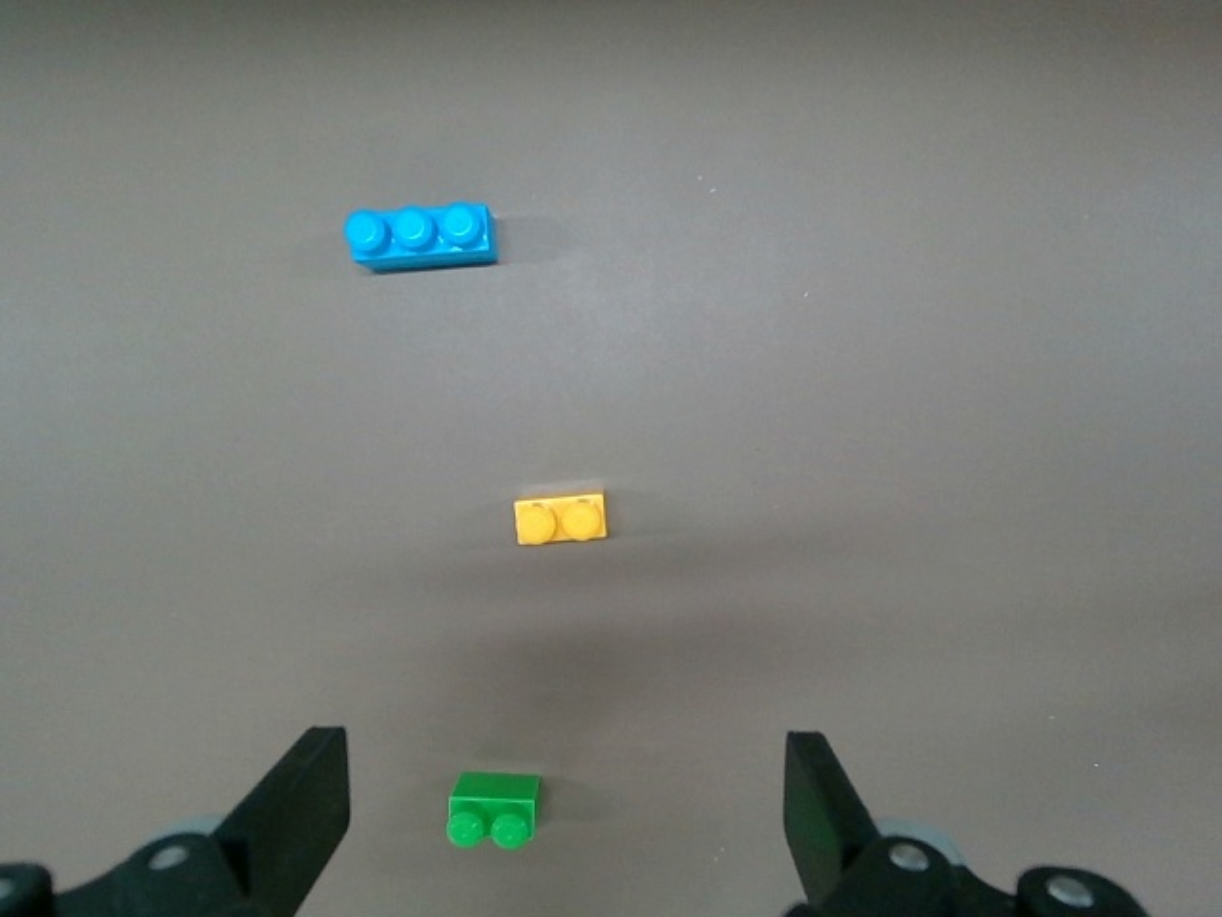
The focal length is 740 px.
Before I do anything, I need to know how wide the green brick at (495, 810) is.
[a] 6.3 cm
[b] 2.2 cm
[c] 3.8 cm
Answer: [a] 6.3 cm
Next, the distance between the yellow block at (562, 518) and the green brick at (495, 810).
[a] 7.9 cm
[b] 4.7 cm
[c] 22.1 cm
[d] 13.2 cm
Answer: [c] 22.1 cm
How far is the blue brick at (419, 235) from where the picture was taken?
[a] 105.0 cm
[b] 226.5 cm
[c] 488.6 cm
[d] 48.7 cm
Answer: [d] 48.7 cm
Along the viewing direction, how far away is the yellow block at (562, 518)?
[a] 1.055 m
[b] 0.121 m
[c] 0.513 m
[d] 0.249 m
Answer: [c] 0.513 m
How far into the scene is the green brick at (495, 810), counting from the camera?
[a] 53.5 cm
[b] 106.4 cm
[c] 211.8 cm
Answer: [a] 53.5 cm
